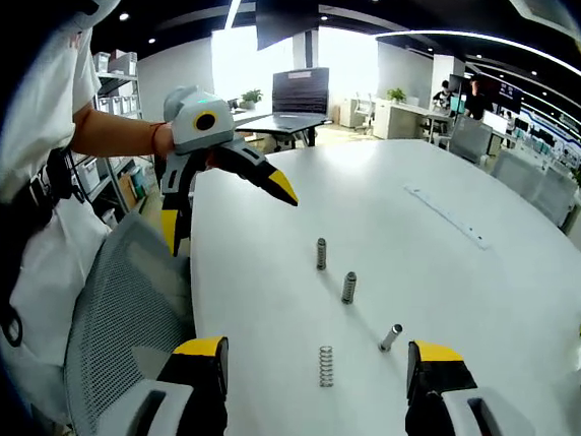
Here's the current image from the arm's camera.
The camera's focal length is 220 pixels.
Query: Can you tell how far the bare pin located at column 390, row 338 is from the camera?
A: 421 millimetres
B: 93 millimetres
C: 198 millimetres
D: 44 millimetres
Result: C
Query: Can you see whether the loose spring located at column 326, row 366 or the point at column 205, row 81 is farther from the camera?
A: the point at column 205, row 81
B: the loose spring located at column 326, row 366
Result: A
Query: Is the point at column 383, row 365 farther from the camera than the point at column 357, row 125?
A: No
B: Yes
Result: A
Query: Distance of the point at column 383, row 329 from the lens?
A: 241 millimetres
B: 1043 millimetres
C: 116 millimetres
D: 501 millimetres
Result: A
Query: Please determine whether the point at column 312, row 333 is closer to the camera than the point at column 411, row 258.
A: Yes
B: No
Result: A
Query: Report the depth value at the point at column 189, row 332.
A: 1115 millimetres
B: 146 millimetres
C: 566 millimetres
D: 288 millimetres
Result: D
